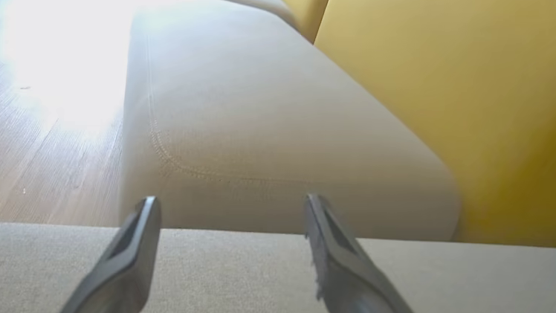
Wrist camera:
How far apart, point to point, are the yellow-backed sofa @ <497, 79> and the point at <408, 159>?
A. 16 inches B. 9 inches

B. 9 inches

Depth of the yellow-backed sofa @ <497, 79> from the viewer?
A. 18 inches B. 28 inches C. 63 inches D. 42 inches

B. 28 inches

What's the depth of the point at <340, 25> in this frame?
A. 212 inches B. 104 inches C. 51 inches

C. 51 inches

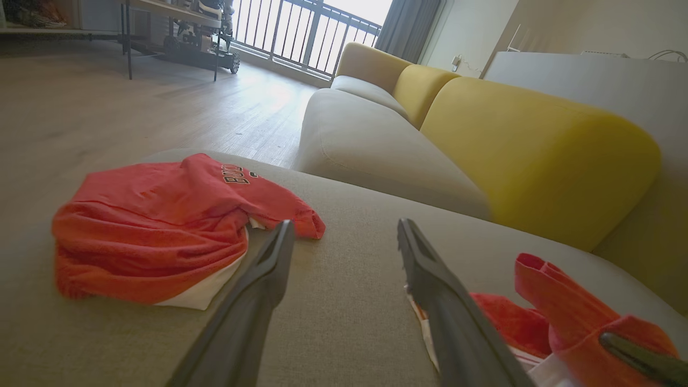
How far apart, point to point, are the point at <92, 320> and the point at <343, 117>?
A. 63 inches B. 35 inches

B. 35 inches

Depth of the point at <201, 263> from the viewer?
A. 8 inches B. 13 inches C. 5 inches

A. 8 inches

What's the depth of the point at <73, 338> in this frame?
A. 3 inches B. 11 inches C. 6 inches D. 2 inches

C. 6 inches

